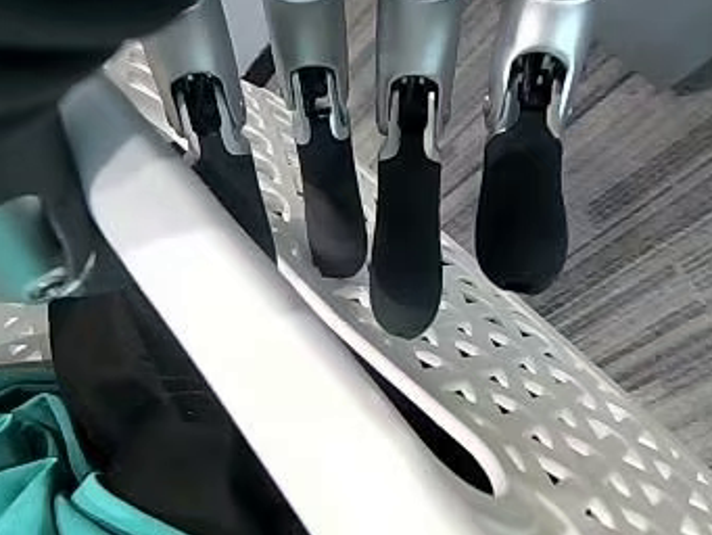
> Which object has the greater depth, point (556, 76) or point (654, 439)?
Point (654, 439).
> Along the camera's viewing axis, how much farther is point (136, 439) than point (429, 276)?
Roughly 0.034 m.
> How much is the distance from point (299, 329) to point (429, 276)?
Roughly 0.062 m.
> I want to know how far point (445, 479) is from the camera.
Roughly 0.065 m.
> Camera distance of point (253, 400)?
Roughly 0.068 m.
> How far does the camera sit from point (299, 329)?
Roughly 0.070 m.
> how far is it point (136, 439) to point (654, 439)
Roughly 0.122 m.
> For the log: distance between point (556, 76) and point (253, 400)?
Roughly 0.079 m.
